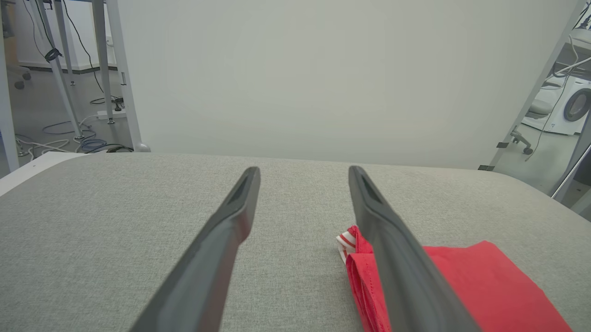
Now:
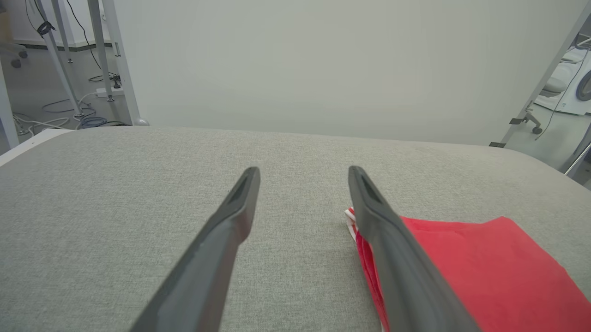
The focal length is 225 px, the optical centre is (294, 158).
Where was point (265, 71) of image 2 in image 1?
[263, 100]
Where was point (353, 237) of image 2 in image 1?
[344, 262]
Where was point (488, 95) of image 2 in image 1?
[474, 121]
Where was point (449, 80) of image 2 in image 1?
[436, 108]
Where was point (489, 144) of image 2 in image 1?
[478, 167]
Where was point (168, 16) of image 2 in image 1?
[173, 49]
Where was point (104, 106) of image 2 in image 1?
[104, 129]
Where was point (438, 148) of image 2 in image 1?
[427, 173]
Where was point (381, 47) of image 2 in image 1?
[371, 78]
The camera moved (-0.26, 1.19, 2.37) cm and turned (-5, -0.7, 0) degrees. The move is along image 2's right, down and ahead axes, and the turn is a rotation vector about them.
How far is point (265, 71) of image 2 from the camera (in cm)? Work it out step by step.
In image 1: (263, 100)
Lens distortion: small
Corrected for the turn = (263, 100) rotated by (5, 0.7, 0) degrees = (265, 79)
Shift in y = 79 - 71 = 8 px, too small to triangulate
Estimated depth: about 60.9 cm
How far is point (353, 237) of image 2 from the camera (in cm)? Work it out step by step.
In image 1: (344, 262)
Lens distortion: small
Corrected for the turn = (344, 262) rotated by (5, 0.7, 0) degrees = (345, 239)
Shift in x = 345 - 353 = -8 px, too small to triangulate
Estimated depth: about 24.0 cm
